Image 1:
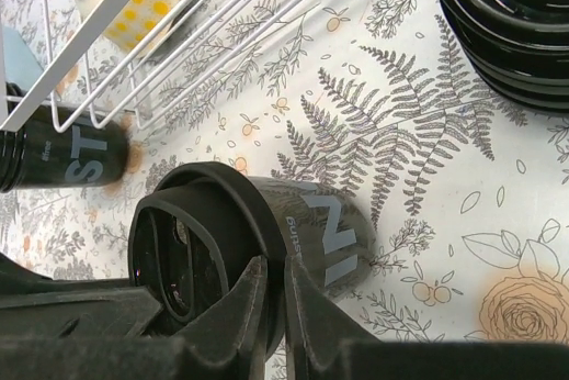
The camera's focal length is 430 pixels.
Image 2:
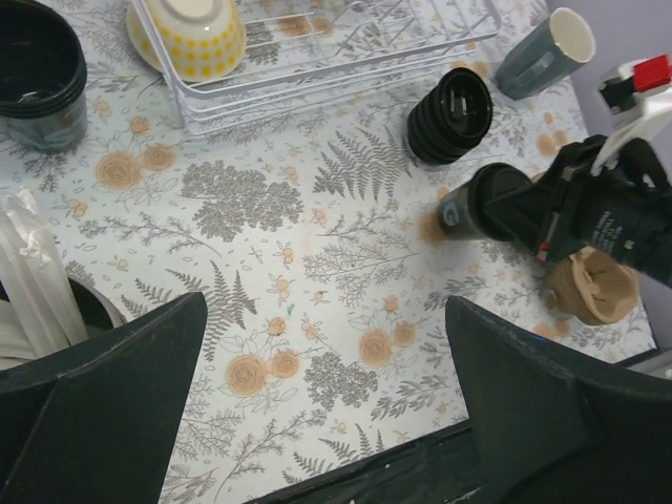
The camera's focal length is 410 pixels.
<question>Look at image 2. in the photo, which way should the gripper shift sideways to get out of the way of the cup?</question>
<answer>left</answer>
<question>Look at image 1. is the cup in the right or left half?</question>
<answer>left</answer>
